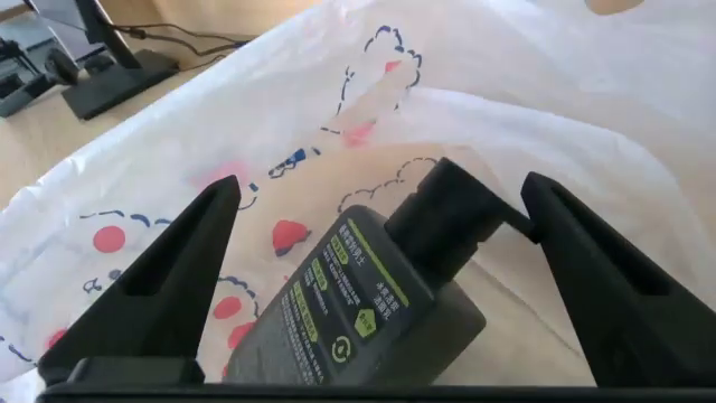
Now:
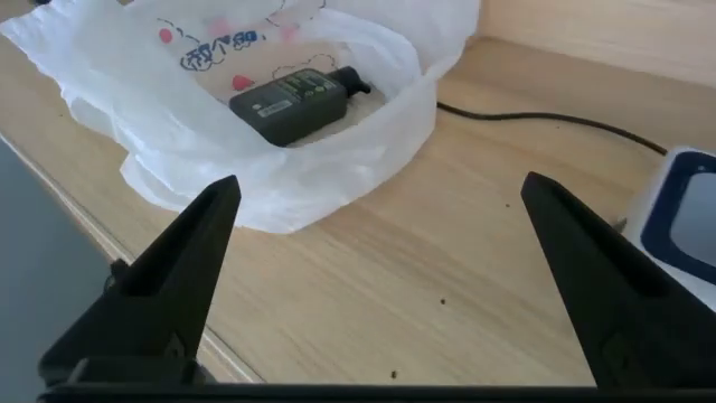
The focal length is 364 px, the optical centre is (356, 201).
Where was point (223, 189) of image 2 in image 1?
on the gripper
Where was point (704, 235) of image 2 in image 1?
out of view
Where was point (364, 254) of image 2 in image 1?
out of view
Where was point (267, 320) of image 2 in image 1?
out of view
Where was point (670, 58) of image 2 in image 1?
out of view
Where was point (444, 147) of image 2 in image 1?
out of view
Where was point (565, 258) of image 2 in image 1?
on the gripper
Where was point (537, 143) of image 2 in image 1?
out of view
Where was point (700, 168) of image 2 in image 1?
out of view
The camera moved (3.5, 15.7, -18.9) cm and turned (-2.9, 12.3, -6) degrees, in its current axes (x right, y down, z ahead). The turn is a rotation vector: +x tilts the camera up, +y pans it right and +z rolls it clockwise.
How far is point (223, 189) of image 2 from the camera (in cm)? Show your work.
Same point in image 1: it moves with the camera, so can't triangulate
Depth ≈ 10.8 cm
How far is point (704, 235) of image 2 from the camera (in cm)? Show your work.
Same point in image 1: out of view, so can't triangulate
Depth ≈ 19.3 cm
